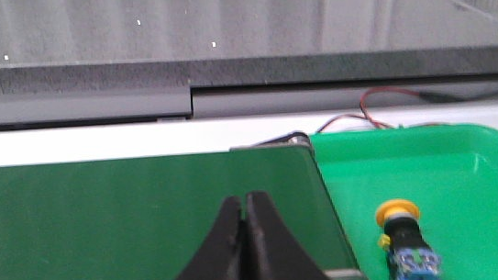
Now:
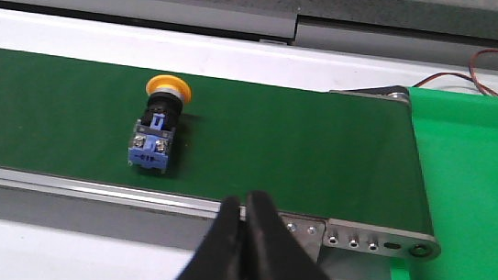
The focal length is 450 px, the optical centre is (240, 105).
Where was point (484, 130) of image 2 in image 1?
[390, 163]
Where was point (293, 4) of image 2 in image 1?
[182, 77]
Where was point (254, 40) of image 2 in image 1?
[151, 121]
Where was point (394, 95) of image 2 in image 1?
[294, 139]
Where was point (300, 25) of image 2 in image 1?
[195, 98]
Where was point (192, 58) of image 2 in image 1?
[84, 152]
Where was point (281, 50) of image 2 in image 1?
[180, 124]
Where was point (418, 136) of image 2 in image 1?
[330, 181]
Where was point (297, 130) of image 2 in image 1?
[199, 194]
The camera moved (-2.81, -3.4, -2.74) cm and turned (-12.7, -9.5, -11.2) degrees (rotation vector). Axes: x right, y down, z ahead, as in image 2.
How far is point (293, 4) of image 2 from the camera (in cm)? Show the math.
Match in image 1: (182, 77)
Lens distortion: small
Corrected for the turn = (182, 77) rotated by (12.7, 9.5, 11.2) degrees = (273, -29)
Parallax in y = -29 - 4 = -33 px
Pixels from centre = -29 - 105 = -134 px
Depth = (focal length · move down - pixels from centre · move ahead) / parallax = (450 · (-3.4) - (-134) · (-2.74)) / (-33) = (-1530 - 367.16) / (-33) = -1897.16 / (-33) = 57.5 cm
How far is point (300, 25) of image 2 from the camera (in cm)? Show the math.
Match in image 1: (195, 98)
Lens distortion: small
Corrected for the turn = (195, 98) rotated by (12.7, 9.5, 11.2) degrees = (282, -5)
Parallax in y = -5 - 25 = -30 px
Pixels from centre = -5 - 105 = -110 px
Depth = (focal length · move down - pixels from centre · move ahead) / parallax = (450 · (-3.4) - (-110) · (-2.74)) / (-30) = (-1530 - 301.4) / (-30) = -1831.4 / (-30) = 61.0 cm
